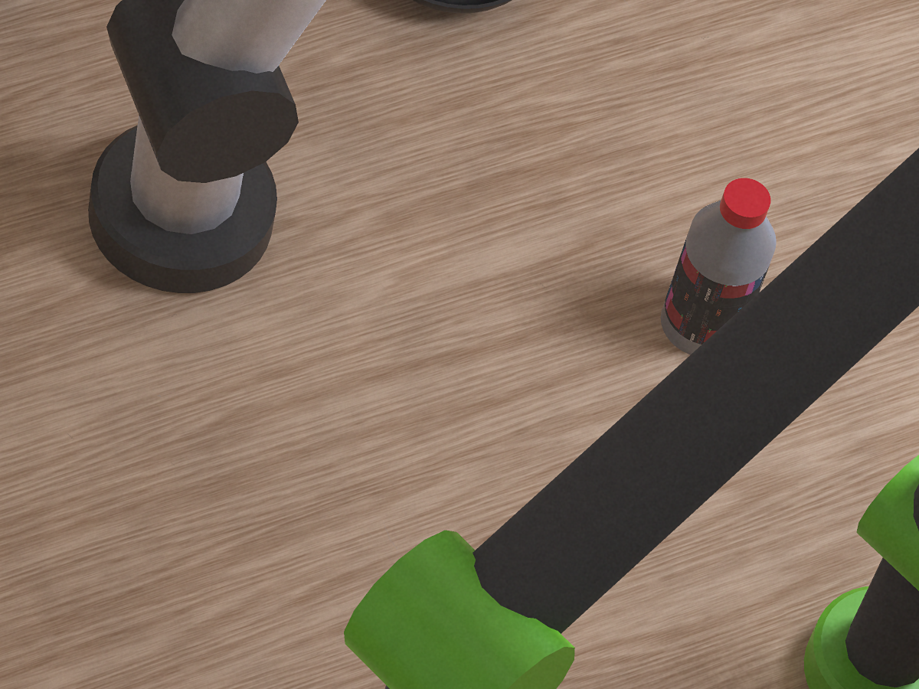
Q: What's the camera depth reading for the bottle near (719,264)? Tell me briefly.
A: Maybe 2.47 m.
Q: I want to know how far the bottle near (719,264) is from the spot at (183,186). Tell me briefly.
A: 0.34 m or so.
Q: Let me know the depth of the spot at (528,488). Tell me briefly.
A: 2.48 m from the camera.
